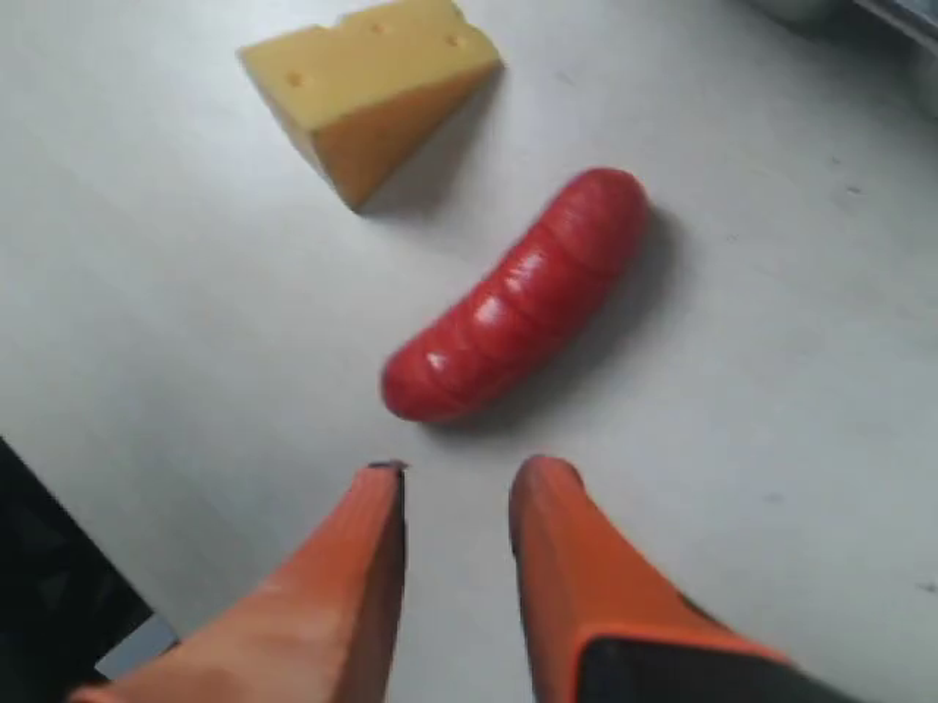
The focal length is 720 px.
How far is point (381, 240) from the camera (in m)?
0.230
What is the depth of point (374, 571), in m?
0.087
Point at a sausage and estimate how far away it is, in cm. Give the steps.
Position in the image: (521, 293)
Edge pixels: (407, 420), (643, 189)
Apparent size = √((643 - 407)² + (420 - 189)²) = 330 px
True size ≈ 9.1 cm
Distance = focal length × true size / apparent size = 720 × 9.1 / 330 = 19.9 cm
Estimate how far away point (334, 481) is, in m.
0.228
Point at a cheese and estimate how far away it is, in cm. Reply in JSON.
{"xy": [368, 88], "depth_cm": 19.9}
